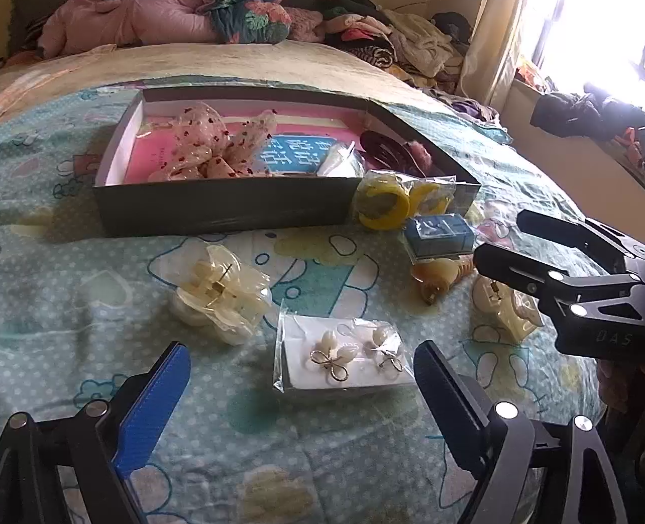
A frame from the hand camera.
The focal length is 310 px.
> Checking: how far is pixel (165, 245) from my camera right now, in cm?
Maybe 16.0cm.
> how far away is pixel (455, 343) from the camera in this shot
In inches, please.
It's roughly 6.8in from the lens.
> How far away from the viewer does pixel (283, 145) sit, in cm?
Roughly 28.3cm.
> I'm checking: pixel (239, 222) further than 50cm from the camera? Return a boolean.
False
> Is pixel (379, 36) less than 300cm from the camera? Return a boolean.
True
